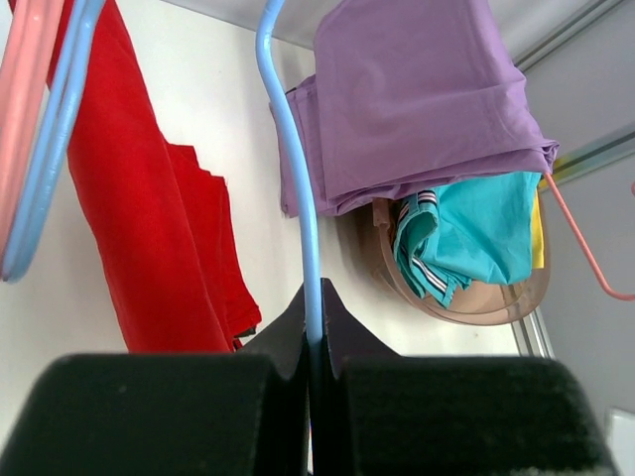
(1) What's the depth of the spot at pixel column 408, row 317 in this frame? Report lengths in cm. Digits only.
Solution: 57.1
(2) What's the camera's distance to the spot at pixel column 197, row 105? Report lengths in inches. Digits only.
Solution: 19.6
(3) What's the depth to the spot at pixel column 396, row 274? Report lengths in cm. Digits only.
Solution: 45.5
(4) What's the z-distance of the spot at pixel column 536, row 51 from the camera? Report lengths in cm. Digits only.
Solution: 77.9
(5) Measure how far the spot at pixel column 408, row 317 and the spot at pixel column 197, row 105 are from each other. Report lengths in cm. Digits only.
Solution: 41.4
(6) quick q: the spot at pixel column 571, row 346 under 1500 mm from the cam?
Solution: Yes
